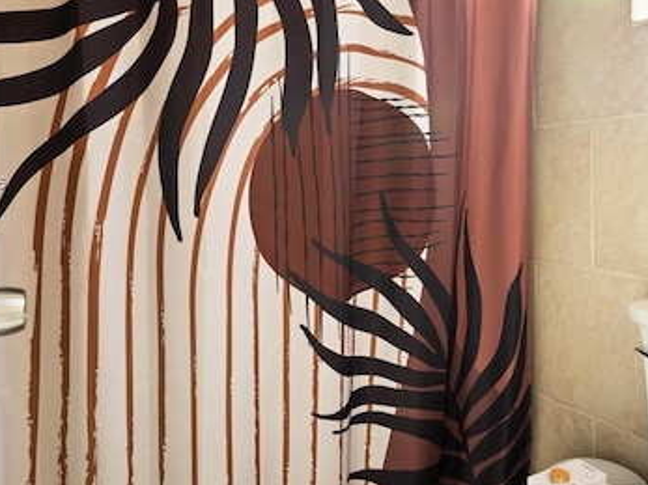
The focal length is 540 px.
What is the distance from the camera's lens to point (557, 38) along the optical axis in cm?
134

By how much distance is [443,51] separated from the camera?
4.13 feet

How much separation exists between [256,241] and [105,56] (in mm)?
451

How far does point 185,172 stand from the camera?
1.06m

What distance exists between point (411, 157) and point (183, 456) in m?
0.79

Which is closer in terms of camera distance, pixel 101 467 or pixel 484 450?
pixel 101 467

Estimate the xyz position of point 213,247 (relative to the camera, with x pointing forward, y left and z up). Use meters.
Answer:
(1.09, 0.21, 0.00)

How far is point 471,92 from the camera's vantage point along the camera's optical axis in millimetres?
1313

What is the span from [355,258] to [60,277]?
23.1 inches

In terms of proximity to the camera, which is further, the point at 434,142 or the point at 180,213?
the point at 434,142

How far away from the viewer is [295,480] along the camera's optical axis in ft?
4.05

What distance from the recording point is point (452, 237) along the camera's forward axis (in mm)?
1333

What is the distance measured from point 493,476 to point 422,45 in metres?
1.13

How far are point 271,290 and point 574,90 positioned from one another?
0.91 m

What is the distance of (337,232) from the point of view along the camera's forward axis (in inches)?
46.9

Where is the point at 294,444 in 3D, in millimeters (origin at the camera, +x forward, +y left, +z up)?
(1217, 58, -429)

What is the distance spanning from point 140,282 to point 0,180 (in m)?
0.30

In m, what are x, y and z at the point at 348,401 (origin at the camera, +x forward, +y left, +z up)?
(1.27, -0.06, -0.36)

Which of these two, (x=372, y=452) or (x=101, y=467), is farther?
(x=372, y=452)

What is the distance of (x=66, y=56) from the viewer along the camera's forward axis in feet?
3.17

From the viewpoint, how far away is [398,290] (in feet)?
4.20
